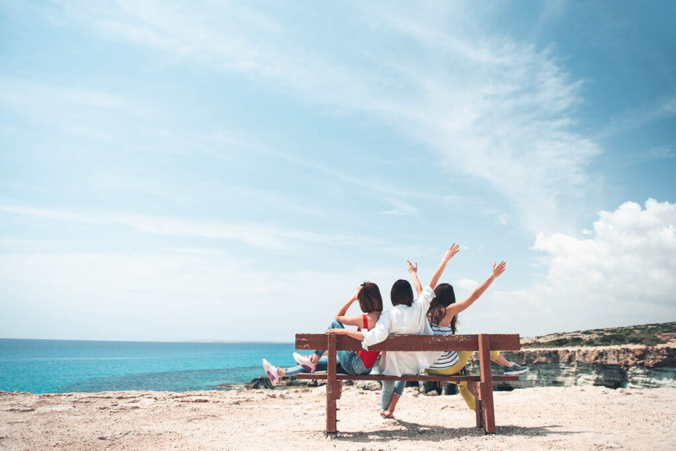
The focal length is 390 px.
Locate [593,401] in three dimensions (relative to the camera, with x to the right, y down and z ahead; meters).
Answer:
(4.88, 3.36, 7.36)

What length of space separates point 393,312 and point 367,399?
4.77 meters

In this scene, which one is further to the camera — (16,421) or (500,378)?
(16,421)

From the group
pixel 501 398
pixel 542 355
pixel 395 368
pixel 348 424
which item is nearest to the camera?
pixel 395 368

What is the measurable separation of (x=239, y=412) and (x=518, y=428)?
5.10 m

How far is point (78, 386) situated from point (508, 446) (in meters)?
42.1

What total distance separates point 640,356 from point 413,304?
57.1 ft

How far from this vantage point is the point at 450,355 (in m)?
5.23

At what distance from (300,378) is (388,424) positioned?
192cm

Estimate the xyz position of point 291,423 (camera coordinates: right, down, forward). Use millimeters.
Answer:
(-772, 3287, 6398)

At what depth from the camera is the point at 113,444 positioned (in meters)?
5.10

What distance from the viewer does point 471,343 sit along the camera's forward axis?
15.8 feet

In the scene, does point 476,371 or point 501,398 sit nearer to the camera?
point 501,398

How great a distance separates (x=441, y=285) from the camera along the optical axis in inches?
222

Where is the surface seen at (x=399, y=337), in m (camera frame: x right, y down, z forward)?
(0.76, 1.39, 4.78)

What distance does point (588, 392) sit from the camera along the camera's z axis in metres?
8.15

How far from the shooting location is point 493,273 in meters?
5.08

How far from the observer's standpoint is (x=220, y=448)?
15.2 feet

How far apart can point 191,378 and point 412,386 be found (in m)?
36.4

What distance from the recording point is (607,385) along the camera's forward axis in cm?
1766

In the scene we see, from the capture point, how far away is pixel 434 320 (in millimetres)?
5531

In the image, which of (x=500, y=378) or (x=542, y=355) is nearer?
(x=500, y=378)

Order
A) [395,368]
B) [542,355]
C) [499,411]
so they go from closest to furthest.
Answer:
[395,368], [499,411], [542,355]
